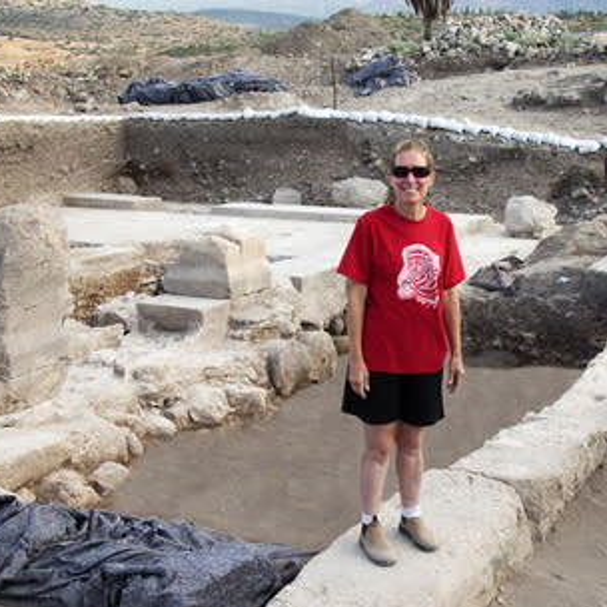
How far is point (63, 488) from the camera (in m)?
4.994
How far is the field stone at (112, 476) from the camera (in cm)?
530.5
